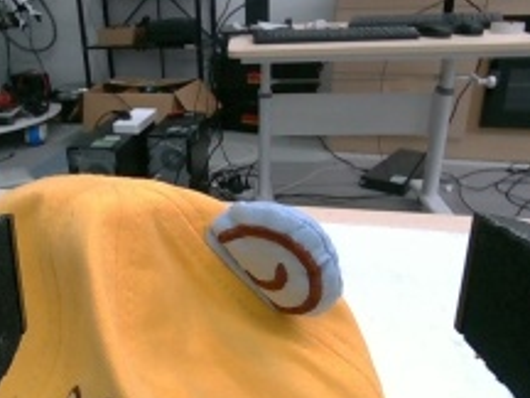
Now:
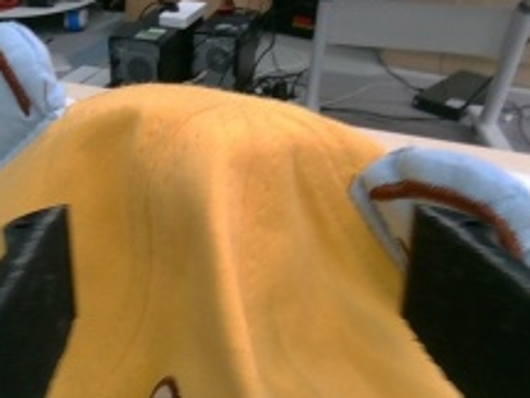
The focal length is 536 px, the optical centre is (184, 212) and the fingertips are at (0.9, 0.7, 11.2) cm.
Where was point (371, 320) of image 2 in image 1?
[238, 337]
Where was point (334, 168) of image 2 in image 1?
[189, 222]
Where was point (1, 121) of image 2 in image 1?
out of view
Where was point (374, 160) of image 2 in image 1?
[218, 214]
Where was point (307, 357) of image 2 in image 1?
[184, 365]
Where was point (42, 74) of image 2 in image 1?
out of view
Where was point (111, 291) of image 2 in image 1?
[38, 334]
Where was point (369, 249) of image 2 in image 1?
[229, 282]
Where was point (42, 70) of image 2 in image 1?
out of view
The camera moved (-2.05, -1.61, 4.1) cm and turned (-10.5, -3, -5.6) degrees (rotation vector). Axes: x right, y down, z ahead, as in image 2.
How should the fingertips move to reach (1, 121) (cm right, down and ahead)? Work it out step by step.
In image 1: out of view, so can't triangulate
Depth ≈ 14.6 cm
Right of the camera = (x - centre x) * depth / focal length = (1 - 184) * 14.6 / 536 = -5.0 cm
Down from the camera = (y - centre y) * depth / focal length = (121 - 212) * 14.6 / 536 = -2.5 cm
Offset = (right, down, depth) - fingertips = (-5.0, -2.5, 14.6) - (0.9, 0.7, 11.2) = (-5.9, -3.2, 3.4) cm
Is that point where the fingertips would close? no
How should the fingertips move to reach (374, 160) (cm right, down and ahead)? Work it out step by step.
In image 1: (218, 214)
Lens distortion: small
With the camera's turn undone = (218, 214) rotated by (10.5, 3, 5.6) degrees = (252, 119)
Disparity in x = 252 - 374 = -122 px
Pixels from centre = 252 - 184 = 68 px
Depth = (focal length * move right - pixels from centre * move ahead) / disparity = (536 * (-2.05) - 68 * 4.1) / (-122) = (-1098.8 - 278.8) / (-122) = -1377.6 / (-122) = 11.3 cm
Right of the camera = (x - centre x) * depth / focal length = (374 - 184) * 11.3 / 536 = 4.0 cm
Down from the camera = (y - centre y) * depth / focal length = (160 - 212) * 11.3 / 536 = -1.1 cm
Offset = (right, down, depth) - fingertips = (4.0, -1.1, 11.3) - (0.9, 0.7, 11.2) = (3.1, -1.8, 0.1) cm
Is that point where the fingertips would close? maybe
